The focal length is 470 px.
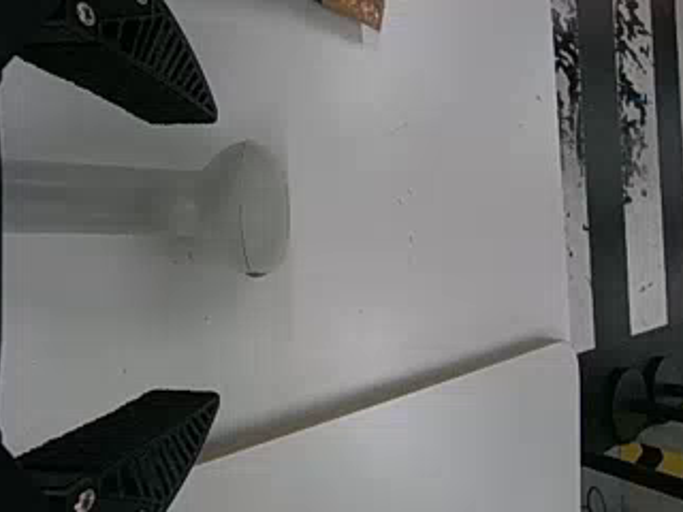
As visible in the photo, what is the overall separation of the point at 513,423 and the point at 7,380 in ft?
1.17

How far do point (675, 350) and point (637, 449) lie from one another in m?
0.69

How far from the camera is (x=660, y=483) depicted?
1114 millimetres

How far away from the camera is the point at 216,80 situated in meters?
0.28

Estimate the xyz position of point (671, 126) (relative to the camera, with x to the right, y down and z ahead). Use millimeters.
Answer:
(1784, -702, 2321)

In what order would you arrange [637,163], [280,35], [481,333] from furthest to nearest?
[637,163] → [481,333] → [280,35]

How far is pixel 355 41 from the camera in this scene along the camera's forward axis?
0.34 metres

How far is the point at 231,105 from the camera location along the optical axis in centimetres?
28.9

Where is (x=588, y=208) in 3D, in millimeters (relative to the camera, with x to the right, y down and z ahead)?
(1033, -202, 1842)

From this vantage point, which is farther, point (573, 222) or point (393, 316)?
point (573, 222)

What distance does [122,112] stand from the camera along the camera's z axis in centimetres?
25.8

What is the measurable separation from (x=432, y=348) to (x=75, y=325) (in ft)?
0.80

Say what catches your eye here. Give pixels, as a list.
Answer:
- grey scanner (244,210)

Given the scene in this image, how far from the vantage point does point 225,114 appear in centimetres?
28.7

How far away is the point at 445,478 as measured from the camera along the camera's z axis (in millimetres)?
348

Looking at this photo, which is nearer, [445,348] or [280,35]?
[280,35]

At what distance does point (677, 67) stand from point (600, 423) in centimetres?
201.0

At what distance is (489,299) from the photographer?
1.331 feet
